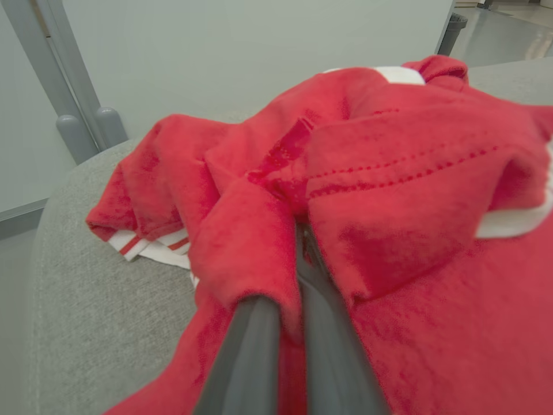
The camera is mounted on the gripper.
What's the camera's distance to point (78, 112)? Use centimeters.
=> Its depth is about 51.5 centimeters.
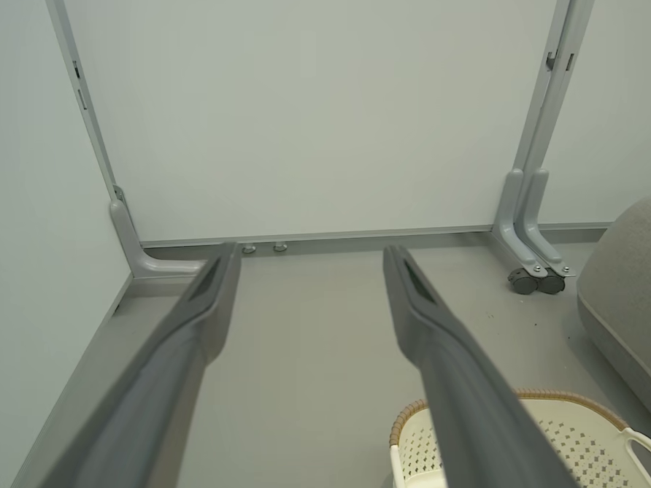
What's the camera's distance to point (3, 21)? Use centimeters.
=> Its depth is about 40.8 centimeters.
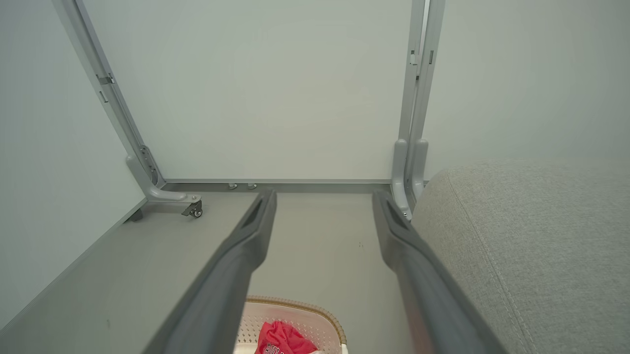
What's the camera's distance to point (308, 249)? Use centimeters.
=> Its depth is about 73.0 centimeters.
